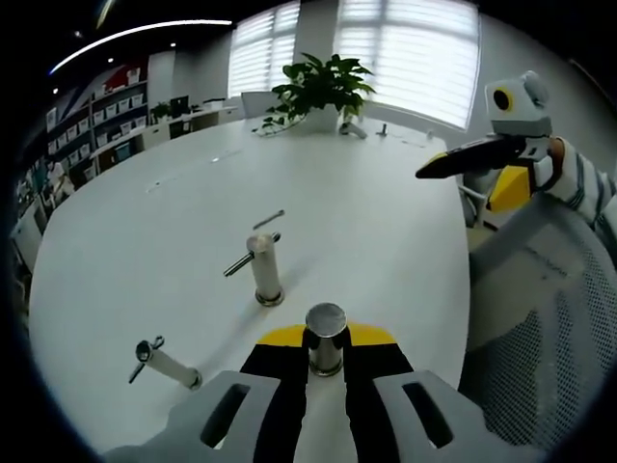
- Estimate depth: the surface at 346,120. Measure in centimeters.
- Estimated at 84.1 cm.
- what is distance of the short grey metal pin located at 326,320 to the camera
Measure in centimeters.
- It's about 9.8 cm away.
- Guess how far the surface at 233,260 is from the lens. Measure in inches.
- Looks like 8.0 in.
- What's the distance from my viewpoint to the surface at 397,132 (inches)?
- 43.3 in or so.
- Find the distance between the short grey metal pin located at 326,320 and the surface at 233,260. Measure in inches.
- ~5.7 in
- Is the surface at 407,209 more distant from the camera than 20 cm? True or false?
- true
